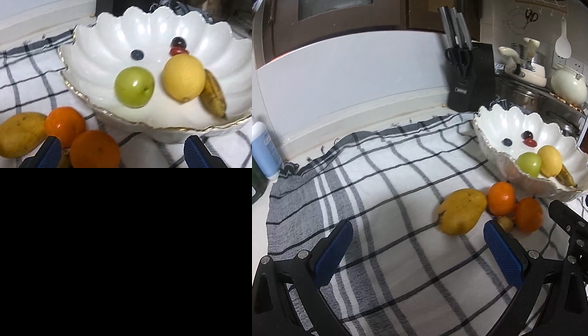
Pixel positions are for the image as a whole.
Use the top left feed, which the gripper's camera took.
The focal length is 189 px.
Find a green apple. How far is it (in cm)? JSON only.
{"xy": [134, 86], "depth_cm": 20.9}
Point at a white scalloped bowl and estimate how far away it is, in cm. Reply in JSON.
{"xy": [238, 47], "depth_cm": 26.3}
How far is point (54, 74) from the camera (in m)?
0.30
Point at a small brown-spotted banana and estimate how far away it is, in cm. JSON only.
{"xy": [213, 93], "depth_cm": 20.7}
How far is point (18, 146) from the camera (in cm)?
17.1
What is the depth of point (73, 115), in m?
0.19
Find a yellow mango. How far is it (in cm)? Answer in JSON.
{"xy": [18, 134], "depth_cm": 17.6}
